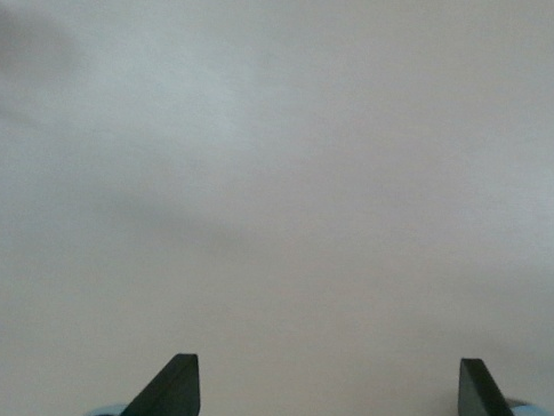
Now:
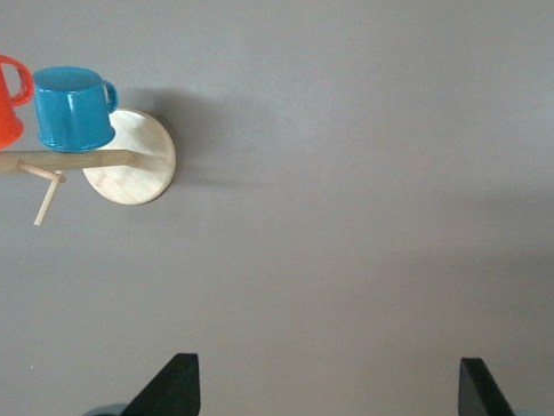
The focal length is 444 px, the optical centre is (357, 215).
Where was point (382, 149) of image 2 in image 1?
[179, 126]
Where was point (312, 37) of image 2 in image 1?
out of view
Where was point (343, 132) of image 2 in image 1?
[141, 93]
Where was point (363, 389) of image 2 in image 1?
[79, 401]
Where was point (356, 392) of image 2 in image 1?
[70, 403]
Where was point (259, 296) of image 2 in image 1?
out of view
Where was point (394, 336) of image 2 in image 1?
[132, 350]
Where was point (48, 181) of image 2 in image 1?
out of view
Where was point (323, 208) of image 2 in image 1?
[94, 173]
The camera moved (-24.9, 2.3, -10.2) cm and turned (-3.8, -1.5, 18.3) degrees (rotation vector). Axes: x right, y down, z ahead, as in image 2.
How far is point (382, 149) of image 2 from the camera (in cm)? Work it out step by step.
In image 1: (179, 126)
Lens distortion: small
Without the rotation = (179, 126) rotated by (3.8, 1.5, -18.3) degrees = (167, 156)
Parallax in x = 167 − 382 = -215 px
Pixels from centre = 167 − 357 = -190 px
Depth = (focal length × move right − pixels from centre × move ahead) / parallax = (444 × (-24.9) − (-190) × (-10.2)) / (-215) = (-11055.6 − 1938) / (-215) = -12993.6 / (-215) = 60.4 cm
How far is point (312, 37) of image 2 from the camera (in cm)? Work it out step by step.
In image 1: out of view, so can't triangulate
Depth ≈ 58.1 cm
